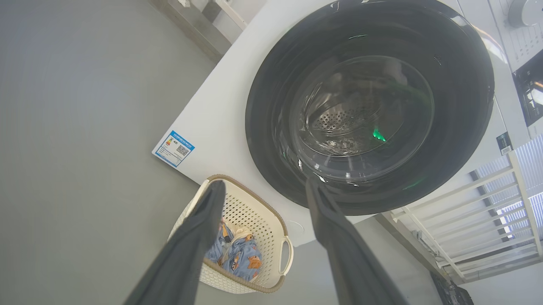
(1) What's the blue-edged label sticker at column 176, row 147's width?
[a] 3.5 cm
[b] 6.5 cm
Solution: b
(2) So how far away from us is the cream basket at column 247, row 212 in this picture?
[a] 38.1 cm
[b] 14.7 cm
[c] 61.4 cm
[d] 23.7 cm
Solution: c
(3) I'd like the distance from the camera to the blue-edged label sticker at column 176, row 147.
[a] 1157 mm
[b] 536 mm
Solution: b
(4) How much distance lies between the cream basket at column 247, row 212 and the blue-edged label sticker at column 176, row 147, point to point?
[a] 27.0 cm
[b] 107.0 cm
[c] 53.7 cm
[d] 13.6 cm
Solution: a
